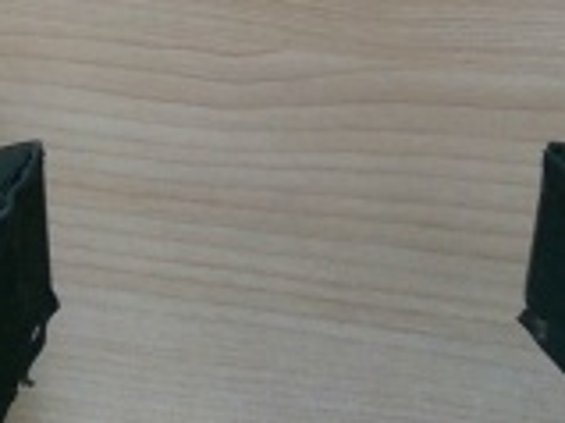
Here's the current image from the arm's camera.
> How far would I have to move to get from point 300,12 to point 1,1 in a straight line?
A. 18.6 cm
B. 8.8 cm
B.
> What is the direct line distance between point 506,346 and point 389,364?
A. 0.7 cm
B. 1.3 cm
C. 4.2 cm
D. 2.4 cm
D.
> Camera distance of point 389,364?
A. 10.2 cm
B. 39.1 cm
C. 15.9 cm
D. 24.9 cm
C.
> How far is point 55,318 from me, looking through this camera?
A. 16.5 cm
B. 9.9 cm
A.
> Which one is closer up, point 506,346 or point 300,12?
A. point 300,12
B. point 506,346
B.
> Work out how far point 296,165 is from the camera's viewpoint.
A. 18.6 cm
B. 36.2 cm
A.
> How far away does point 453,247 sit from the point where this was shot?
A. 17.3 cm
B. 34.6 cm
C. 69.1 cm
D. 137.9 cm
A.
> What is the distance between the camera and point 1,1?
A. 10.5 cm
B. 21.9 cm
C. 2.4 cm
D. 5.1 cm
B.
